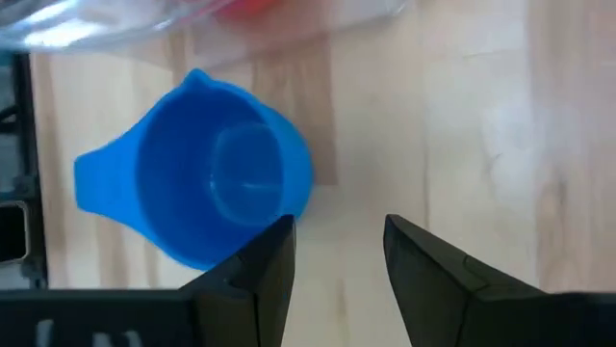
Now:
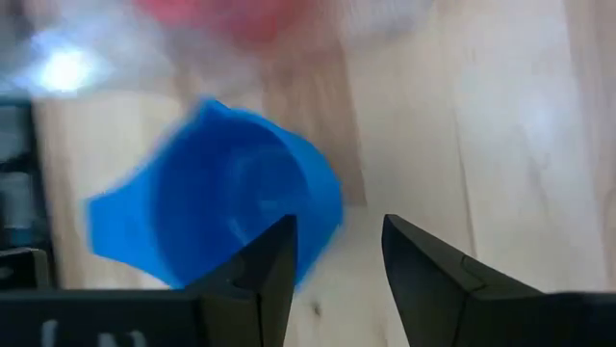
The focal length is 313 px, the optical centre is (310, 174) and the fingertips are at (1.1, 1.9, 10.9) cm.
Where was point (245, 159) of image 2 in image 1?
[228, 132]
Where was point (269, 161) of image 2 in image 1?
[250, 136]
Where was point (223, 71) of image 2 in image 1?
[215, 47]
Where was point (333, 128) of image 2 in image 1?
[312, 109]
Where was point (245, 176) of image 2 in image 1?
[227, 147]
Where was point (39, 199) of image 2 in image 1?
[27, 154]
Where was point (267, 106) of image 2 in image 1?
[252, 83]
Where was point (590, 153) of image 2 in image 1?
[535, 152]
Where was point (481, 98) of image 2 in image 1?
[447, 94]
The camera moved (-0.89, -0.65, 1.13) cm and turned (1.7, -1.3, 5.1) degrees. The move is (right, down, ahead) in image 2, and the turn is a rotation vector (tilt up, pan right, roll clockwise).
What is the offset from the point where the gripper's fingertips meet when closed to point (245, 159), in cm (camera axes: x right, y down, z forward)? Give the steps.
In image 1: (228, 132)
Lens distortion: small
Without the rotation = (228, 132) rotated by (-1.7, 1.3, -5.1) degrees = (233, 149)
Parallax in x = 233 − 245 = -12 px
Pixels from centre = 233 − 310 = -77 px
Depth = (focal length × move right − pixels from centre × move ahead) / parallax = (313 × (-0.89) − (-77) × 1.13) / (-12) = (-278.57 − (-87.01)) / (-12) = -191.56 / (-12) = 16.0 cm
Right of the camera = (x − centre x) × depth / focal length = (245 − 310) × 16.0 / 313 = -3.3 cm
Down from the camera = (y − centre y) × depth / focal length = (159 − 174) × 16.0 / 313 = -0.8 cm
From the fingertips = (right, down, depth) − fingertips = (-3.3, -0.8, 16.0) − (1.1, 1.9, 10.9) = (-4.4, -2.7, 5.1) cm
Would the fingertips close on that exact spot? no
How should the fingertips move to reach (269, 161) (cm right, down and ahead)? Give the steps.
In image 1: (250, 136)
Lens distortion: small
Without the rotation = (250, 136) rotated by (-1.7, 1.3, -5.1) degrees = (255, 151)
Parallax in x = 255 − 269 = -14 px
Pixels from centre = 255 − 310 = -55 px
Depth = (focal length × move right − pixels from centre × move ahead) / parallax = (313 × (-0.89) − (-55) × 1.13) / (-14) = (-278.57 − (-62.15)) / (-14) = -216.42 / (-14) = 15.5 cm
Right of the camera = (x − centre x) × depth / focal length = (269 − 310) × 15.5 / 313 = -2.0 cm
Down from the camera = (y − centre y) × depth / focal length = (161 − 174) × 15.5 / 313 = -0.6 cm
From the fingertips = (right, down, depth) − fingertips = (-2.0, -0.6, 15.5) − (1.1, 1.9, 10.9) = (-3.1, -2.5, 4.6) cm
Would the fingertips close on that exact spot? no
